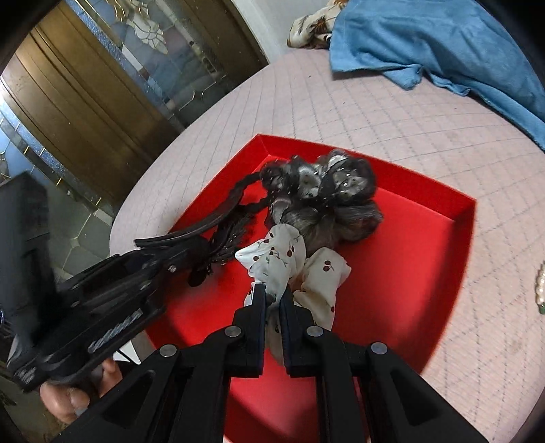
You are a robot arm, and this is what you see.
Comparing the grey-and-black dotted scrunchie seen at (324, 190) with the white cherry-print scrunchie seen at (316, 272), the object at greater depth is the grey-and-black dotted scrunchie.
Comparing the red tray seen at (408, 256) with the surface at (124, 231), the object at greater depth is the surface at (124, 231).
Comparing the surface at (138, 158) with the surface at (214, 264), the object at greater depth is the surface at (138, 158).
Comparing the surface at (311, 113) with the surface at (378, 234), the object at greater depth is the surface at (311, 113).
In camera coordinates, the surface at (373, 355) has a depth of 2.3 in.
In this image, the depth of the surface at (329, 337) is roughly 2.8 in.
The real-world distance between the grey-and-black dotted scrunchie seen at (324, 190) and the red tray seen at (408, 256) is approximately 3.3 in.
